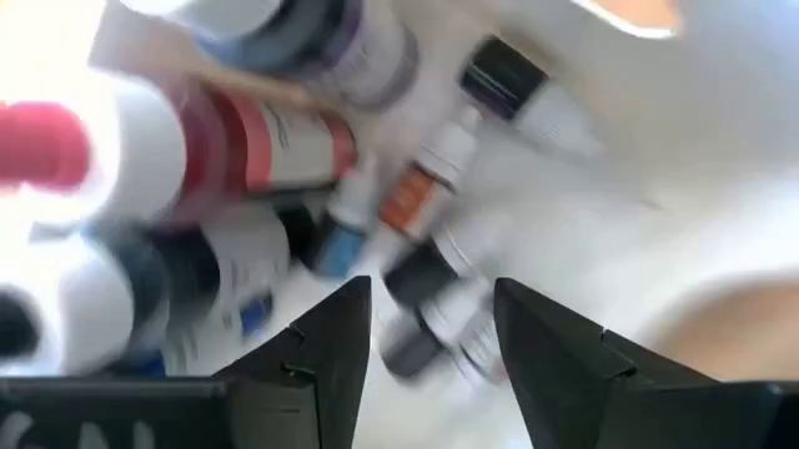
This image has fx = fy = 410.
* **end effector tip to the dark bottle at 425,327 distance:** 38mm.
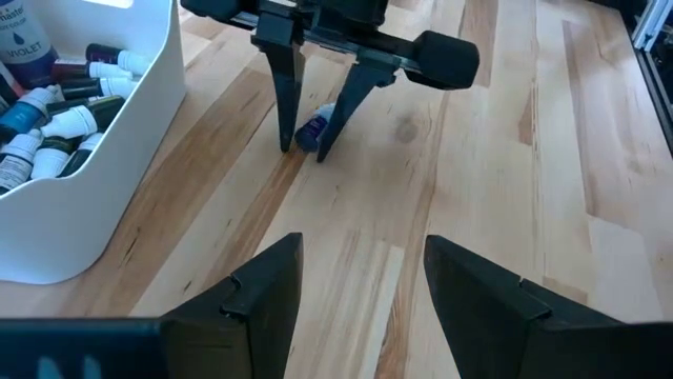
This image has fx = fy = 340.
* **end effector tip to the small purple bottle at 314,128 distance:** 160mm.
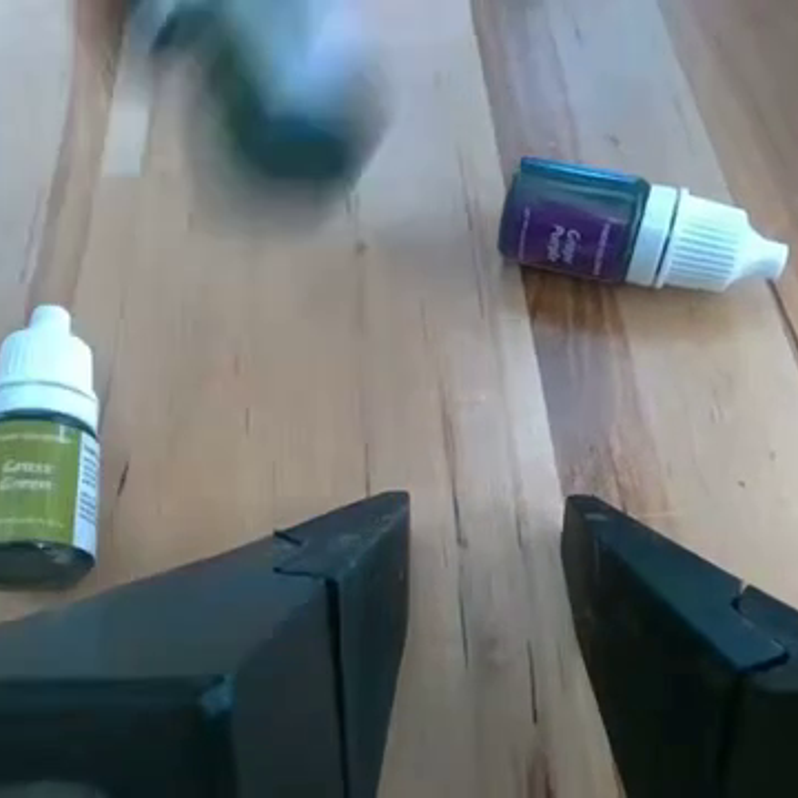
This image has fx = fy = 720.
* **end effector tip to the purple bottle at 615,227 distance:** 56mm.
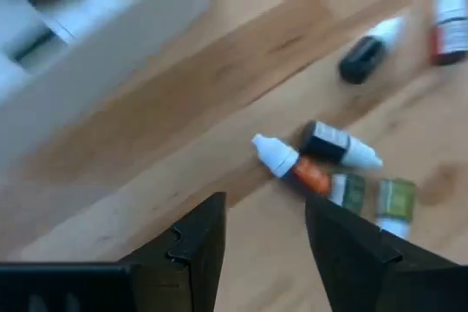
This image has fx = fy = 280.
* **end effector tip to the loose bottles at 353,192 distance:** 69mm.
